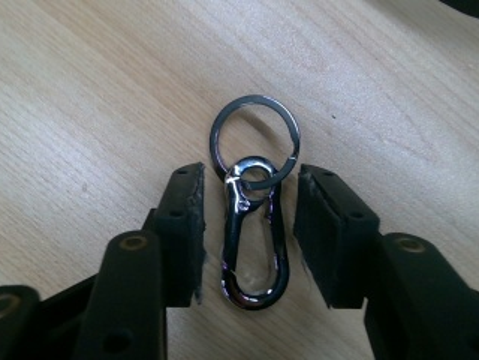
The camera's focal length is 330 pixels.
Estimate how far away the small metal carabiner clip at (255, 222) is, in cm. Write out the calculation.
Actual size ~ 5.0 cm
Edge pixels: (255, 156), (255, 309)
Size in the image = 309 - 156 = 153 px
Distance = focal length * actual size / size in the image = 330 * 5.0 / 153 = 10.8 cm
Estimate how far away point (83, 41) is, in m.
0.11
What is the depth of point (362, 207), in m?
0.07
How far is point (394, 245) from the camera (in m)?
0.07
